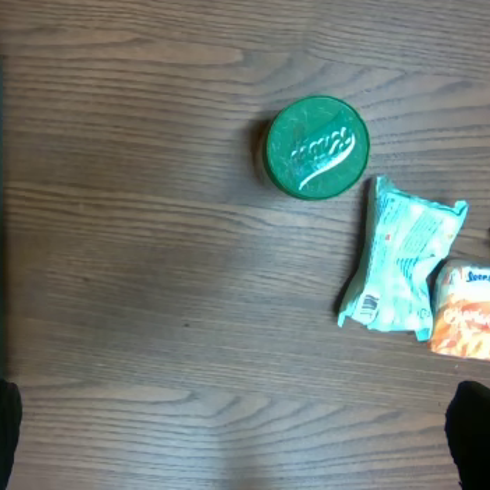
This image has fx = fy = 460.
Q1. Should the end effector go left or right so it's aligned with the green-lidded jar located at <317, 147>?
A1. To reach the green-lidded jar located at <317, 147>, the hand has to go right.

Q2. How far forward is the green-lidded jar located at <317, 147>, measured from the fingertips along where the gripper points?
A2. Looking down the gripper's axis, the fingertips are behind the green-lidded jar located at <317, 147> by 20.6 centimeters.

